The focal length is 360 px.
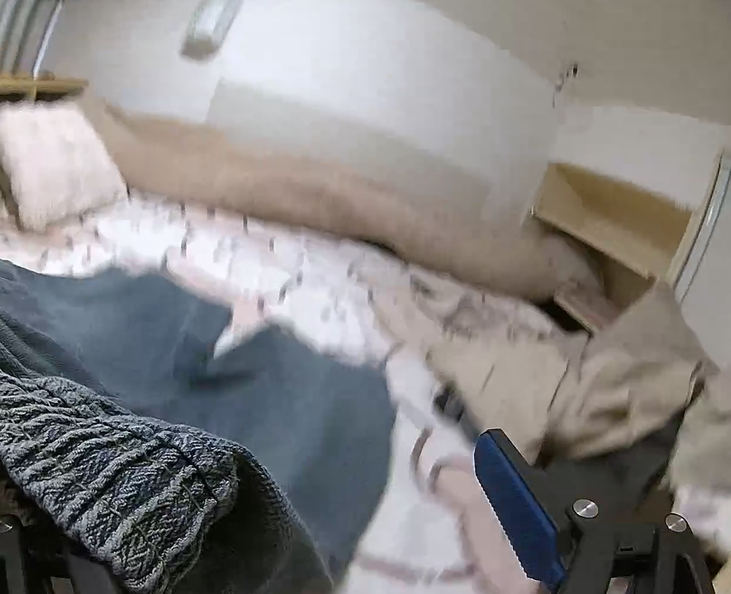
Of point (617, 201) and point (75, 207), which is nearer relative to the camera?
point (75, 207)

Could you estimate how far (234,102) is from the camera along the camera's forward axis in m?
1.120

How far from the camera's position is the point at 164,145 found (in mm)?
965

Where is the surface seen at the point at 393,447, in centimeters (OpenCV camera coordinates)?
(3.5, 17.8, 40.8)

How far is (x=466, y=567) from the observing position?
0.281 meters

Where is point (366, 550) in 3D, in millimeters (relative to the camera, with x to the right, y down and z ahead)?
(5, 228, 273)

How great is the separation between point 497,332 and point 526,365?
25.6cm

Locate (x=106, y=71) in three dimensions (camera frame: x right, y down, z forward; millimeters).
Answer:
(-957, -904, 932)

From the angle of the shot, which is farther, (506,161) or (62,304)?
(506,161)

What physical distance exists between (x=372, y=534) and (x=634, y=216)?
1.499 m

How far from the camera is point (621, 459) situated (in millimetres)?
399

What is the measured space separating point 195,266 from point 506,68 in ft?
4.561

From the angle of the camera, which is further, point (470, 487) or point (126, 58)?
point (126, 58)

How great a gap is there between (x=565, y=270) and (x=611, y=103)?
0.749 metres

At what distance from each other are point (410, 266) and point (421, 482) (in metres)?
0.845

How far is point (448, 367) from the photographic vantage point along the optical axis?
0.612 metres

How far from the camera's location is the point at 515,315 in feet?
3.407

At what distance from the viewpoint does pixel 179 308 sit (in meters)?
0.481

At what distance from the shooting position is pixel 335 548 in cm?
25.9

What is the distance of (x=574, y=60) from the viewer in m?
1.019

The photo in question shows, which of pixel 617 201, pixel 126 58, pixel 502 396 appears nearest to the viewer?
pixel 502 396

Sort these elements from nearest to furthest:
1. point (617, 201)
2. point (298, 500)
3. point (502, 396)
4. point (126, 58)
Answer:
1. point (298, 500)
2. point (502, 396)
3. point (126, 58)
4. point (617, 201)

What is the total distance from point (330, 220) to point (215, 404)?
0.812 meters
